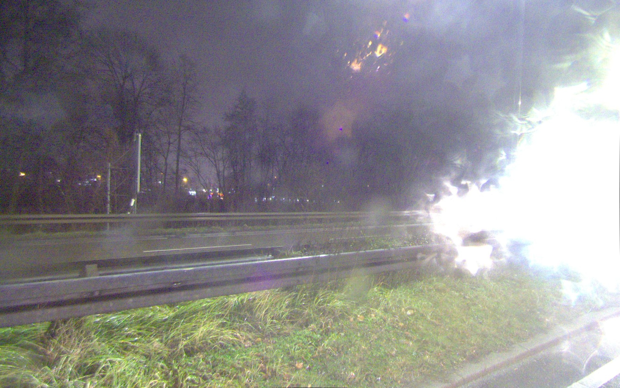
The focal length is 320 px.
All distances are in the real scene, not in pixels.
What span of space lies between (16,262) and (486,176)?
37.7m

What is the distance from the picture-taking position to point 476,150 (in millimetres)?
39488

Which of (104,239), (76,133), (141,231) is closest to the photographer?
(104,239)

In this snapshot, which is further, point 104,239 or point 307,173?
point 307,173

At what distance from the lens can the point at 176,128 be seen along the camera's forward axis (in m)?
35.3

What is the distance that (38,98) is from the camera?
1572 centimetres

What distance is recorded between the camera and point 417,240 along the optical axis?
4748mm

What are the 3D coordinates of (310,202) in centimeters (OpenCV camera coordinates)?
(-14, 38, 2036)

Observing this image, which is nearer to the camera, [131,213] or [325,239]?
[325,239]

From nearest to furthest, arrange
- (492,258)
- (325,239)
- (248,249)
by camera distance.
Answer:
(325,239) → (492,258) → (248,249)

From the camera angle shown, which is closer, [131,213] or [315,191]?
[131,213]

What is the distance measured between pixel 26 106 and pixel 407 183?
83.8ft

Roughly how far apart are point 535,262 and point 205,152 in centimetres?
6818

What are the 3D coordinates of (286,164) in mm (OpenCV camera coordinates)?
(-1883, -2240, 23513)

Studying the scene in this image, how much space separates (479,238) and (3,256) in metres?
9.80

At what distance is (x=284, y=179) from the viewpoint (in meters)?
22.1

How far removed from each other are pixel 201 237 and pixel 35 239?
16.4 feet

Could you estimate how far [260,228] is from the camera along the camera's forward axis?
1413 centimetres

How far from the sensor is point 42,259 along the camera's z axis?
21.7 feet

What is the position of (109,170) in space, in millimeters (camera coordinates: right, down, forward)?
(-8801, -1089, 13795)

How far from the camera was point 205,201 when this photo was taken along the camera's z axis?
1651 cm

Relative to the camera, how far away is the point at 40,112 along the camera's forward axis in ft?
53.4

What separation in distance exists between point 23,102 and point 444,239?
2165 centimetres
